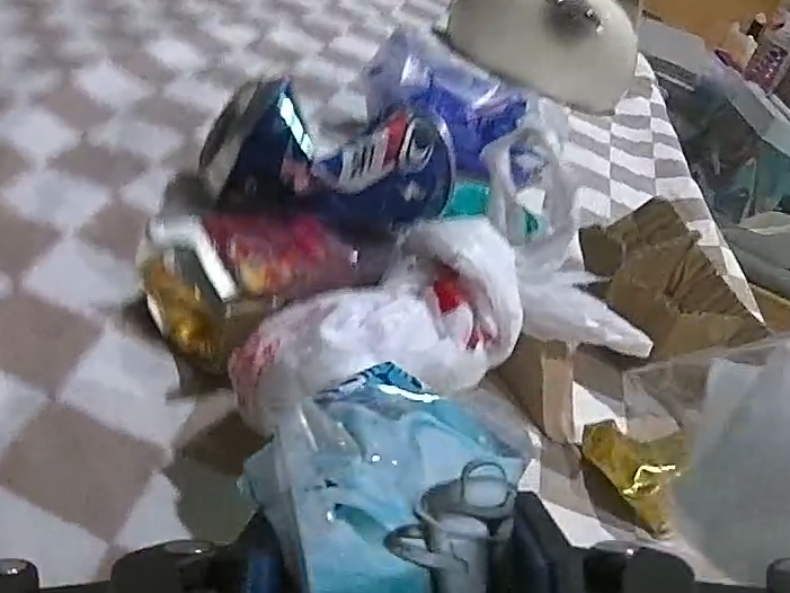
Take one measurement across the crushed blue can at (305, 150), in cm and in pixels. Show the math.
Actual size ≈ 10.5 cm
Edges: (206, 138), (456, 170)
Size in pixels = √((456 − 206)² + (170 − 138)²) = 252 px
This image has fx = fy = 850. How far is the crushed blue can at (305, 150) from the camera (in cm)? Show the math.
Depth = focal length × actual size / size in pixels = 850 × 10.5 / 252 = 35.4 cm
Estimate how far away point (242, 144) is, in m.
0.323
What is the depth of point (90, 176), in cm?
34.8
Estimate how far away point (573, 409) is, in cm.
32.2
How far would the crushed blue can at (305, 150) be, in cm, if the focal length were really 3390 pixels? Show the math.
Depth = focal length × actual size / size in pixels = 3390 × 10.5 / 252 = 141.2 cm
